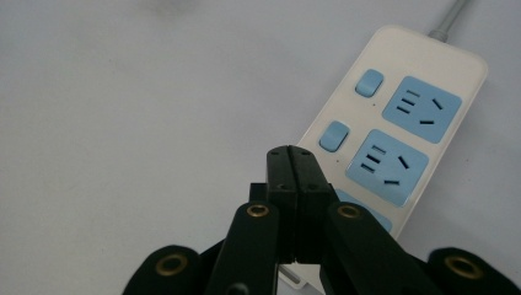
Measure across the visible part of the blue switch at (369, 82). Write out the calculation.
True size ≈ 1.2 cm
Edge pixels: (361, 77), (377, 88)
Size in pixels = √((377 - 361)² + (88 - 77)²) = 19 px
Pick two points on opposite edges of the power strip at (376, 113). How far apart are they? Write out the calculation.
True size ≈ 6.7 cm
Edge pixels: (335, 91), (444, 151)
Size in pixels = √((444 - 335)² + (151 - 91)²) = 124 px
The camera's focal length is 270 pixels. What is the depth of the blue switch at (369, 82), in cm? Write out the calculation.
Depth = focal length × true size / size in pixels = 270 × 1.2 / 19 = 17.1 cm
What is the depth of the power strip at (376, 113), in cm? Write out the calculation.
Depth = focal length × true size / size in pixels = 270 × 6.7 / 124 = 14.6 cm
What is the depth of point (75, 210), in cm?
19.4
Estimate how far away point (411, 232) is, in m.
0.158
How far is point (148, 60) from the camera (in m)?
0.230
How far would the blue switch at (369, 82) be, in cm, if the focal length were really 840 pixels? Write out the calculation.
Depth = focal length × true size / size in pixels = 840 × 1.2 / 19 = 53.1 cm
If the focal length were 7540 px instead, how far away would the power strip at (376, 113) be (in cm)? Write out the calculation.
Depth = focal length × true size / size in pixels = 7540 × 6.7 / 124 = 407.4 cm
